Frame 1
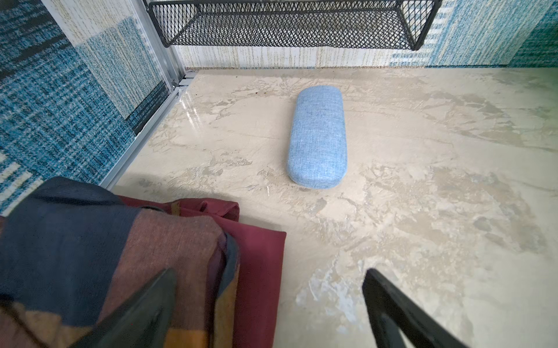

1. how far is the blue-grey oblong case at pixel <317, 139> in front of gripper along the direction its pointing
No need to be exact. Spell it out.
thirteen centimetres
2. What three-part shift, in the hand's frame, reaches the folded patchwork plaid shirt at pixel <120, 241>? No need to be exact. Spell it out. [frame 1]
left: eight centimetres, up: one centimetre and forward: two centimetres
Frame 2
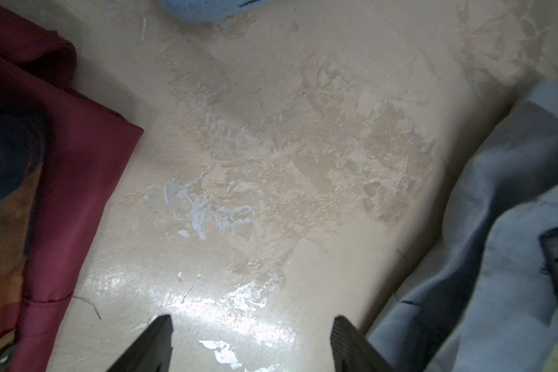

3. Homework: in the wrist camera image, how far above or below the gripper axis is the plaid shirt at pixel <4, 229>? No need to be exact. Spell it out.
up: three centimetres
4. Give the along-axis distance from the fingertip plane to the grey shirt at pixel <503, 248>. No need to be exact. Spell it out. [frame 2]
seven centimetres
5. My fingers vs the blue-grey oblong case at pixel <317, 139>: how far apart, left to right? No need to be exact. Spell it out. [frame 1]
right: five centimetres
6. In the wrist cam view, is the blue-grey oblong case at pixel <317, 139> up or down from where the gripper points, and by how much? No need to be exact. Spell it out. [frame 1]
up: two centimetres
